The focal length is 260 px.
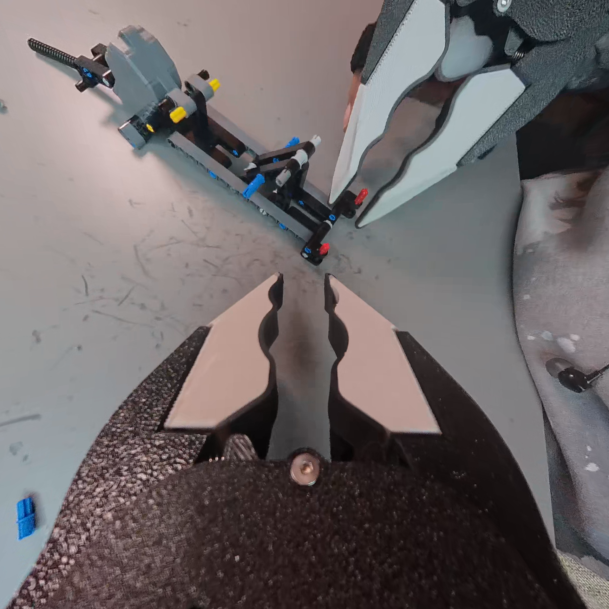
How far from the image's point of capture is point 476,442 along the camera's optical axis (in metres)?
0.06

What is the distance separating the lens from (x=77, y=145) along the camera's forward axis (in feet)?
0.58

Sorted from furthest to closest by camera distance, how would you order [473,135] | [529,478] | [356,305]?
[529,478] → [473,135] → [356,305]

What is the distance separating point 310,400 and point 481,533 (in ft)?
0.38

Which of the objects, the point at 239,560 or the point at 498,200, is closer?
the point at 239,560

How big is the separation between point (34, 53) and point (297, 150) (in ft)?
0.75

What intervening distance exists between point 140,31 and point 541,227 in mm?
295

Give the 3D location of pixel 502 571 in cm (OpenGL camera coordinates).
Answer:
(3.1, -4.2, -4.0)

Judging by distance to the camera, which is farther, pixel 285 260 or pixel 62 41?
pixel 62 41

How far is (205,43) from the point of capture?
0.22 m

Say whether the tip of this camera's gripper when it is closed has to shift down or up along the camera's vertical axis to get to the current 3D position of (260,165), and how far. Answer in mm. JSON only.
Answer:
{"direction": "up", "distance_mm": 76}

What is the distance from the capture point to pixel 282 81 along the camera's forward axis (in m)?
0.22

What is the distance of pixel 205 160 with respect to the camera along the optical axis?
17.0 centimetres

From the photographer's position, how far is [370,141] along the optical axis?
147 millimetres

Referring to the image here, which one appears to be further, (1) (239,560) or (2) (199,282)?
(2) (199,282)

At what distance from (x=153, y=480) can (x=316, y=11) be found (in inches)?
15.22

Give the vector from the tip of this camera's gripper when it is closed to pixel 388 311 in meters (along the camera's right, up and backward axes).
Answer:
(0.058, -0.019, -0.024)

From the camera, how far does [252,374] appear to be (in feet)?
0.25

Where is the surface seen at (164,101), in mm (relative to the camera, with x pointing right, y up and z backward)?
(-84, 122, -154)

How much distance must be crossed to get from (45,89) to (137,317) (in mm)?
189

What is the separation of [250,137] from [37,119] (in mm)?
147

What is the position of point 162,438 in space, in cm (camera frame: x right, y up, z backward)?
(-3.4, -3.2, -6.1)

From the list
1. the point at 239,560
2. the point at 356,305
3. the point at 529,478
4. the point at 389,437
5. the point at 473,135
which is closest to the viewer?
the point at 239,560

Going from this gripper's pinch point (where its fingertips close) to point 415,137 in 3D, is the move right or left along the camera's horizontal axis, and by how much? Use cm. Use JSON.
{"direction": "right", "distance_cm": 9.8}

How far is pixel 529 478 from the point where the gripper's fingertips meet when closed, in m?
0.18

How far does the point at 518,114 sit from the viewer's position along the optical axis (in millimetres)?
129

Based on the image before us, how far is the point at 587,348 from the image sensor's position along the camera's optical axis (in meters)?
0.15
